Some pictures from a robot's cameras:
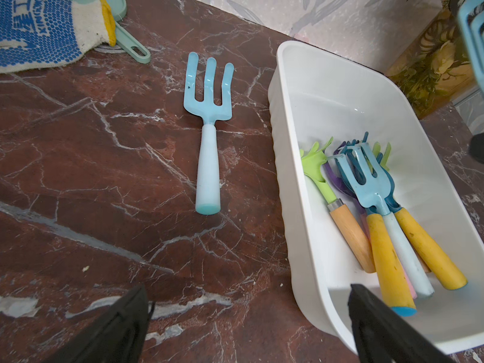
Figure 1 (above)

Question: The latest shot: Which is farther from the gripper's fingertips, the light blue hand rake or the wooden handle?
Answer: wooden handle

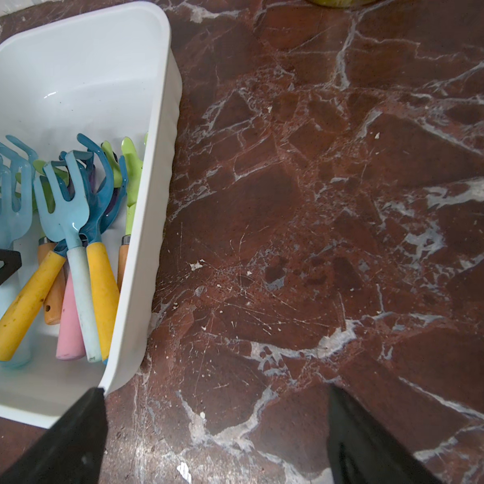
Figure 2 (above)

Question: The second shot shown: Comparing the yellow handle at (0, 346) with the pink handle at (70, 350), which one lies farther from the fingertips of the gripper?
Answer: yellow handle

